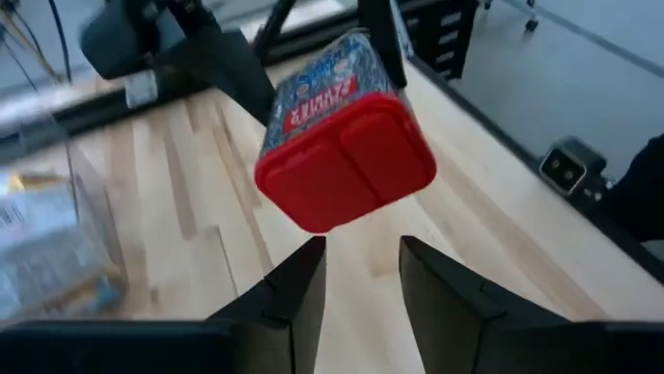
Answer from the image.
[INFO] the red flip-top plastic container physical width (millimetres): 64
